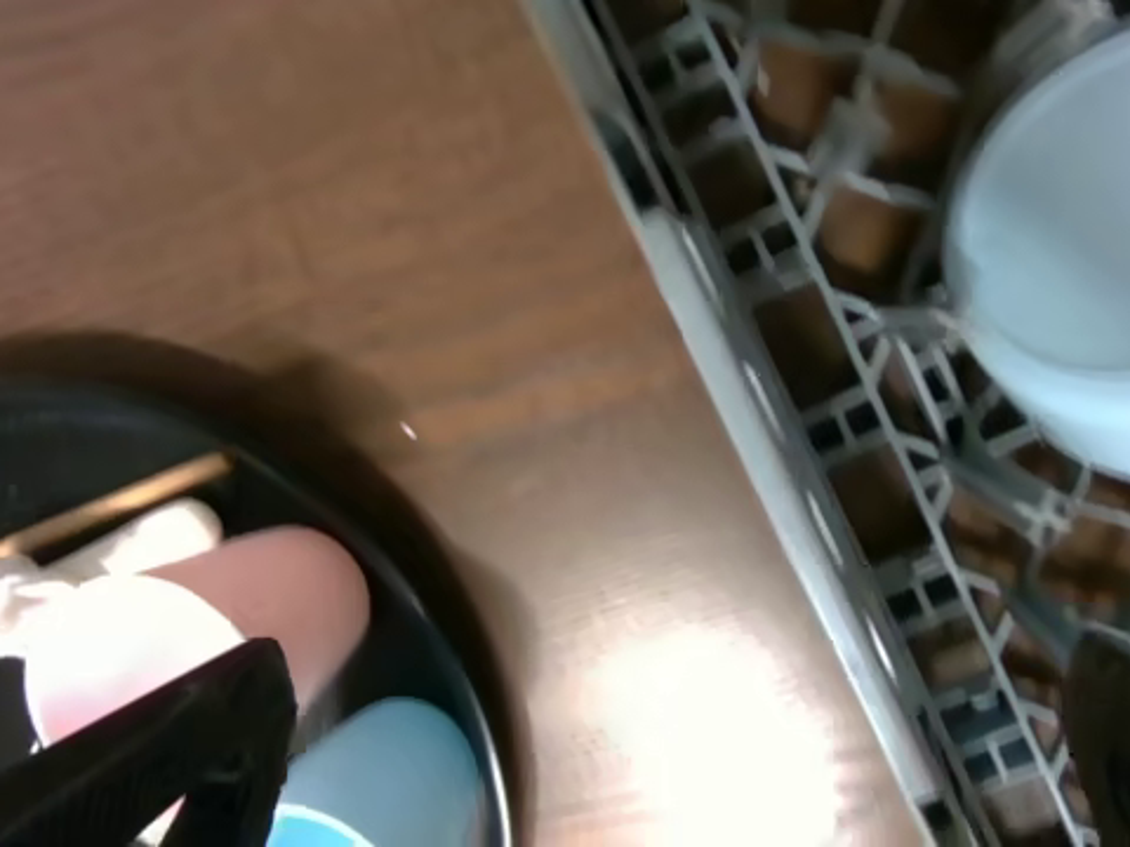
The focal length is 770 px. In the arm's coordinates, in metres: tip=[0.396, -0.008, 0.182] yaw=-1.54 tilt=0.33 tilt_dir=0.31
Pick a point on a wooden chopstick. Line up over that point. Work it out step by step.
Wooden chopstick: pixel (203, 469)
Where the gripper would land: (727, 459)
Gap right in the image ≈ -0.198 m
Gap up in the image ≈ -0.007 m
Image right, in the arm's axes = (cos(yaw), sin(yaw)) = (cos(-1.54), sin(-1.54)) = (0.031, -1.000)
Image up, in the arm's axes = (-sin(yaw), cos(yaw)) = (1.000, 0.031)
Move = gap right × image right + gap up × image up = -0.198 × (0.031, -1.000) + (-0.007) × (1.000, 0.031) = (-0.013, 0.198) m
Target = tip + move = (0.396, -0.008) + (-0.013, 0.198) = (0.383, 0.190) m
Length of the move = √((-0.013)² + 0.198²) = 0.198 m
Lined up before the move (within 0.02 m)? 0.198 ≥ 0.02, so no
